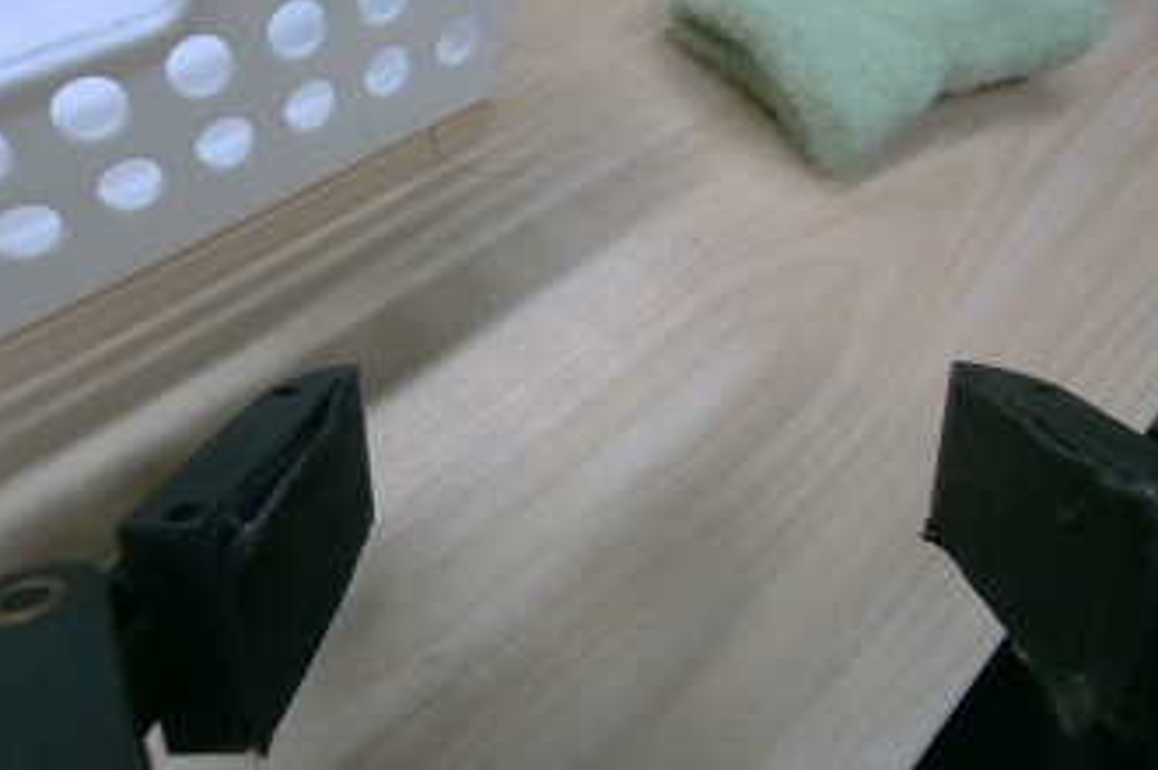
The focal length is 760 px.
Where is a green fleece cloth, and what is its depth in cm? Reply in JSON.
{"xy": [855, 22], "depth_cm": 16.6}
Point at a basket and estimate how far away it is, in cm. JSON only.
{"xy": [50, 169], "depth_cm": 9.9}
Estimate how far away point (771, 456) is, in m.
0.133
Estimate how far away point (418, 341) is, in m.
0.131
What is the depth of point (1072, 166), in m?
0.185
